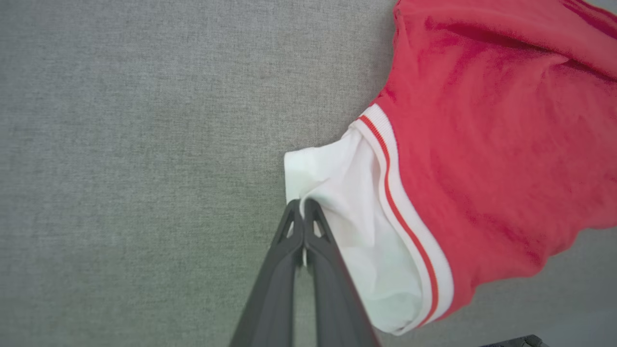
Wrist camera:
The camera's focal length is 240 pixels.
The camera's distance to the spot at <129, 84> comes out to 12.7 centimeters.
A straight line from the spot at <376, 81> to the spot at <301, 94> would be 5.1 centimeters long.
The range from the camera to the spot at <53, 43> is 12.6 centimeters.
